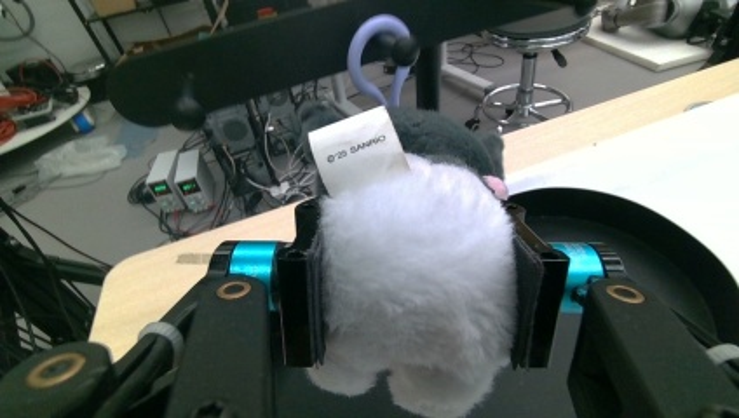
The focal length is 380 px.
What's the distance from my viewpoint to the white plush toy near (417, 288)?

0.076 m

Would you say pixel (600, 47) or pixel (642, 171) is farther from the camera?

pixel (600, 47)

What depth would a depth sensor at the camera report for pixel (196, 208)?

1.417 m

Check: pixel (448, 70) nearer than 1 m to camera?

no

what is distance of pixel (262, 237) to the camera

0.353 m

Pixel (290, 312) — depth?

0.076 m

